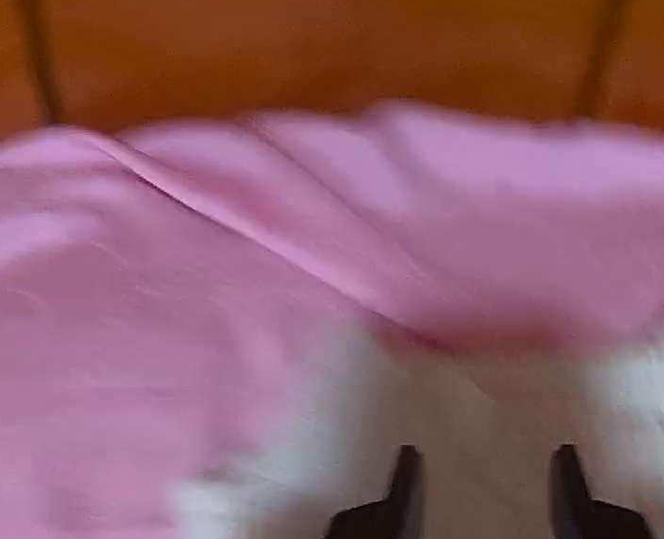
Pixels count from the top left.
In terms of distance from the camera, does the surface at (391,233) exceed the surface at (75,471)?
Yes

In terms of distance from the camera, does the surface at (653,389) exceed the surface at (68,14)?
No

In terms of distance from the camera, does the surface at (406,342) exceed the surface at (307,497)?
Yes

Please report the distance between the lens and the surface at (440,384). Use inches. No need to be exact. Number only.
8

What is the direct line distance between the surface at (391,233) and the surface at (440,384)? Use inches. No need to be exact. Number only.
4

